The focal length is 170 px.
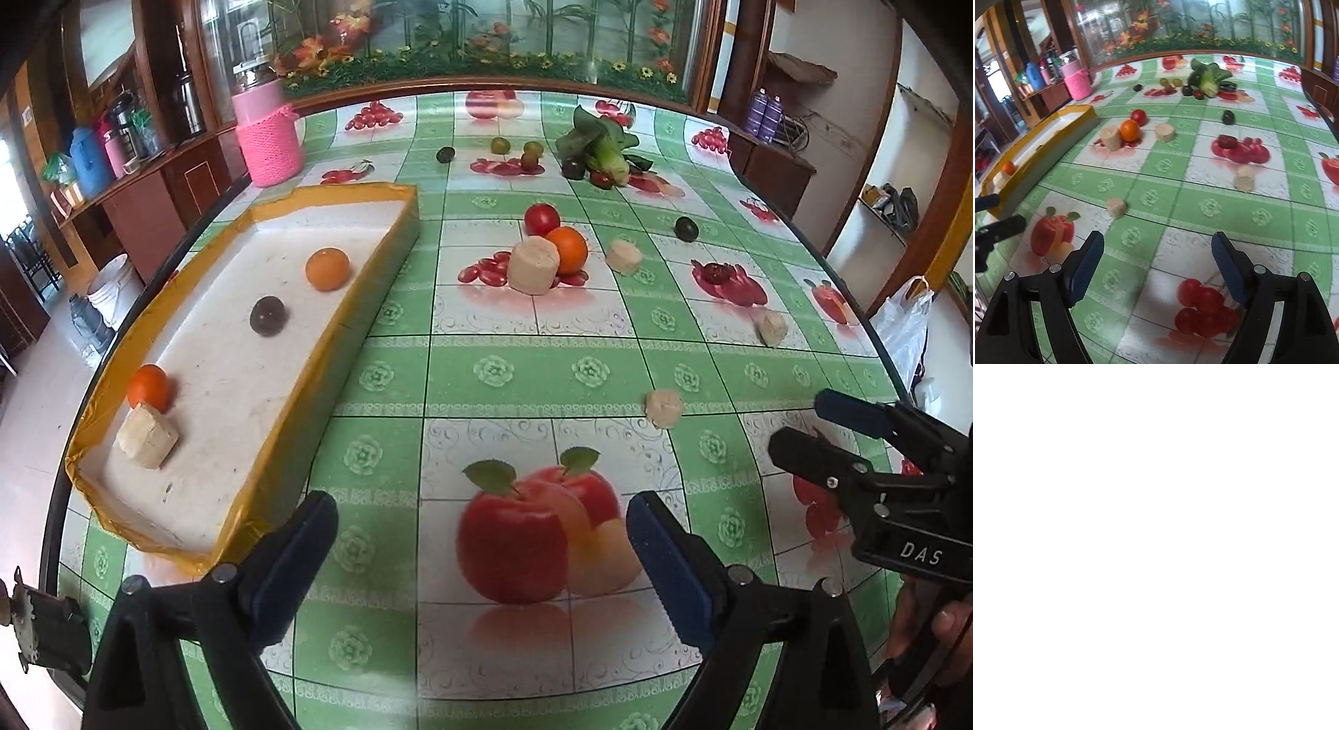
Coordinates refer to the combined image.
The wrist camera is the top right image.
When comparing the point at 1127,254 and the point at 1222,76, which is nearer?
the point at 1127,254

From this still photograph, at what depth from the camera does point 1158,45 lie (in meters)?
1.005

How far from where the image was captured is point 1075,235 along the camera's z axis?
0.179 metres

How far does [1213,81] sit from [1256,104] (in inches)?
4.24

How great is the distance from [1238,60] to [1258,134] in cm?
34.3

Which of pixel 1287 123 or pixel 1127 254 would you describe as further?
pixel 1287 123

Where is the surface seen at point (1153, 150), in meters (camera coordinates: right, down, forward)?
(-0.005, -0.046, 0.250)

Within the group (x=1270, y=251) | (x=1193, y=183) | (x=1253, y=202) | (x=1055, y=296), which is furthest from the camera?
(x=1193, y=183)

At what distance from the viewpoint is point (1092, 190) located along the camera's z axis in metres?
0.220

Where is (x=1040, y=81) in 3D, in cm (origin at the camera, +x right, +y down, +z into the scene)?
(-120.1, -105.6, 128.7)

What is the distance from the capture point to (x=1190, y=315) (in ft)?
0.360

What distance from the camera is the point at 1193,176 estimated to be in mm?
206

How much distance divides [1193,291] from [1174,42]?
1.395 metres

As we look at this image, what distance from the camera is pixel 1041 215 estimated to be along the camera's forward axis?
20.7 cm

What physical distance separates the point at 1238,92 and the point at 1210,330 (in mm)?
452

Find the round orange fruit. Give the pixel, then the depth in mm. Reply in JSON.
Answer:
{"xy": [1129, 130], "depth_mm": 250}

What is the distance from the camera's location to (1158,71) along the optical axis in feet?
1.656

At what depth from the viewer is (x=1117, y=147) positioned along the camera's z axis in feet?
0.865
